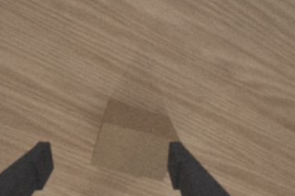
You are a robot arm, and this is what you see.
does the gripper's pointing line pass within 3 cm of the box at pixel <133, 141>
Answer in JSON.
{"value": false}
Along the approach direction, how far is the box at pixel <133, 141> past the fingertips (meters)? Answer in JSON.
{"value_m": 0.11}
